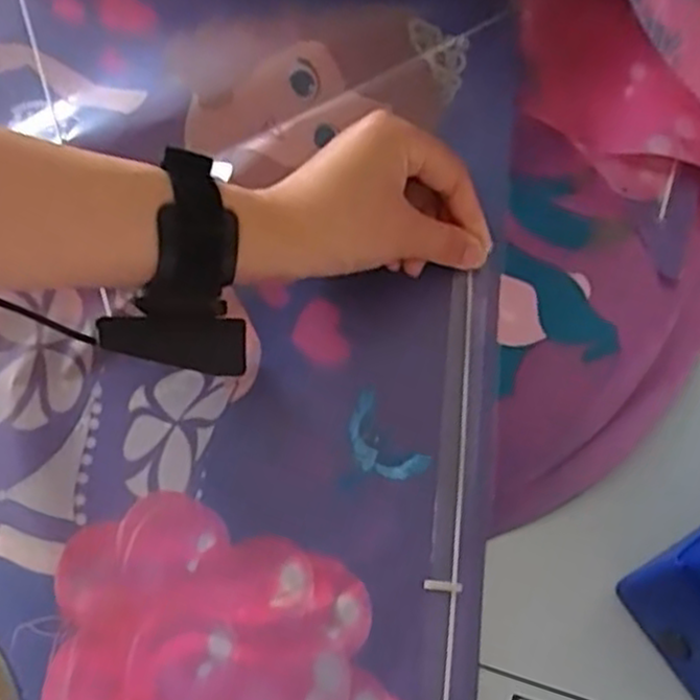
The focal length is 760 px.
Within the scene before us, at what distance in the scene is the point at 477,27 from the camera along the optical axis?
19.79 inches

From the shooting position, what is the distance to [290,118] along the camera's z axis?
1.544 ft

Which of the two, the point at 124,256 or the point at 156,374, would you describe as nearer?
the point at 124,256

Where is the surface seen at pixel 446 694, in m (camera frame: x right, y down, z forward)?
(0.046, 0.161, 0.329)

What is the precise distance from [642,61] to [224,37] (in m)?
0.242

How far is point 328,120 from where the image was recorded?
0.464m

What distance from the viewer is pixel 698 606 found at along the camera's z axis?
11.48 inches

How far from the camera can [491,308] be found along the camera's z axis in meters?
0.432

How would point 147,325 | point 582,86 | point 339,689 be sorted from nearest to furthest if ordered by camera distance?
point 339,689 < point 147,325 < point 582,86

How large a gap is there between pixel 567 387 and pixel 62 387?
0.267 m

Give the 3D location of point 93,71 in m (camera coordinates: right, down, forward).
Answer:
(-0.153, -0.156, 0.500)

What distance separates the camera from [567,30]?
19.63 inches

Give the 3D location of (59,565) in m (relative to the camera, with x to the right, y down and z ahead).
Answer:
(-0.142, 0.106, 0.353)

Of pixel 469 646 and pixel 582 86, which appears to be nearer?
pixel 469 646

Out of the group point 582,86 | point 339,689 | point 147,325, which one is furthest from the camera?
point 582,86

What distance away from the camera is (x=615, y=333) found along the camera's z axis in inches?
16.45

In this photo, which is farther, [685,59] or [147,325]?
[685,59]

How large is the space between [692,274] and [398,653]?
0.849ft

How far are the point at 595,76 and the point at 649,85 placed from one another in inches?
1.22

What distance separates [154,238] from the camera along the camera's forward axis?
34.6 cm

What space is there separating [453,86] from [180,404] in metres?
0.243

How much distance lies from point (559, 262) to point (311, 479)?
7.24 inches

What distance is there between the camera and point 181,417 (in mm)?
397
